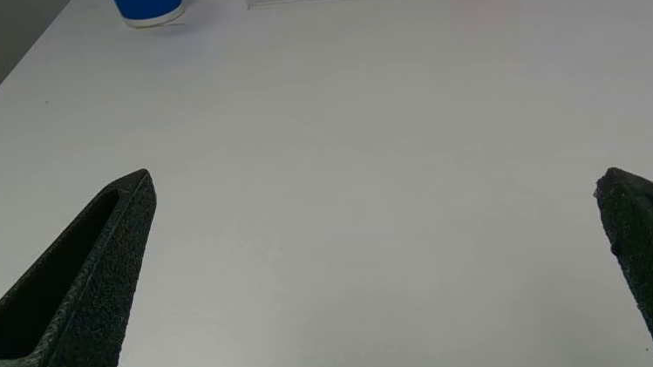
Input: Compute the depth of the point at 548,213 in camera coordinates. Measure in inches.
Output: 11.6in
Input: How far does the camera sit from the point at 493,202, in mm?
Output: 305mm
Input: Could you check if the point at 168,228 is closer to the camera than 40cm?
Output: Yes
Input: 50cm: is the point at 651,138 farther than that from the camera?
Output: No
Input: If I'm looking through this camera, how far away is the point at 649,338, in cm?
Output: 23.4cm
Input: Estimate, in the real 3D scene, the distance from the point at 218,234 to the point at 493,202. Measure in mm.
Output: 152mm
